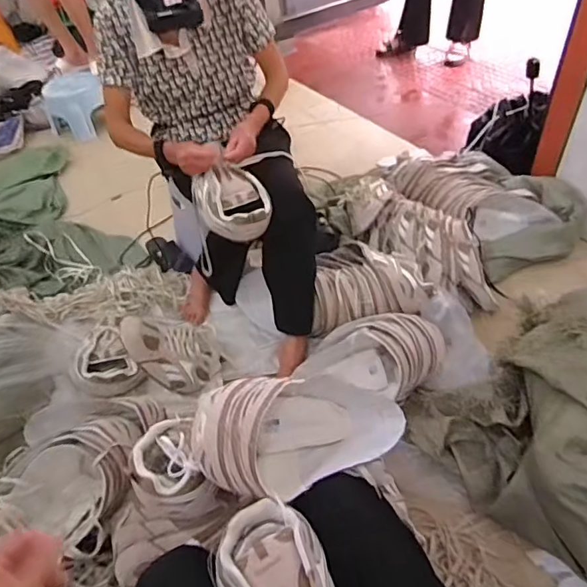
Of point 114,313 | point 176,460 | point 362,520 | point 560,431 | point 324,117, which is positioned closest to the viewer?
point 362,520

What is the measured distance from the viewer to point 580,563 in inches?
31.94

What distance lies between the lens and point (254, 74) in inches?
50.85

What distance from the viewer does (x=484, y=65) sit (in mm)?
2449

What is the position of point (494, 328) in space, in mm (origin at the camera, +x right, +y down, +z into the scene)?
(544, 94, 1306)

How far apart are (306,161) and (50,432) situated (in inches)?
51.59

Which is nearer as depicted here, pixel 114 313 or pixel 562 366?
pixel 562 366

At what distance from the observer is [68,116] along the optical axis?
2.09 metres

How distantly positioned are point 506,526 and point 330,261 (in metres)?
0.68

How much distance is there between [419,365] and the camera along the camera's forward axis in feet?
3.41

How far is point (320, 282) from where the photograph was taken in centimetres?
116.3

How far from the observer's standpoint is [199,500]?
0.66 m

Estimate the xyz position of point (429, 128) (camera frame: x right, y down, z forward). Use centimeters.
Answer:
(63.9, -77.2, 225.9)

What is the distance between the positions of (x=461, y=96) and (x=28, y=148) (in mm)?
1955

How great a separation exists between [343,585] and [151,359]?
2.110ft

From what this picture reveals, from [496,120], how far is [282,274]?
3.206 ft

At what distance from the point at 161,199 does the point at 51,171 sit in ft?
2.39

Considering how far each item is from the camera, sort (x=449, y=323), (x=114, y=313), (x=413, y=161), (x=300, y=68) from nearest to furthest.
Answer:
(x=449, y=323) < (x=114, y=313) < (x=413, y=161) < (x=300, y=68)

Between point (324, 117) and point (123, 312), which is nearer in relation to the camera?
point (123, 312)

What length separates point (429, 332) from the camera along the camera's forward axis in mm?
1083

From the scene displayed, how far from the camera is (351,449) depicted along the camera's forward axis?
666 mm

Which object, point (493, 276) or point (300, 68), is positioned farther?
point (300, 68)

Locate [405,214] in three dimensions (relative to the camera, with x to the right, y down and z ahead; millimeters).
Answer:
(303, -214, 1305)
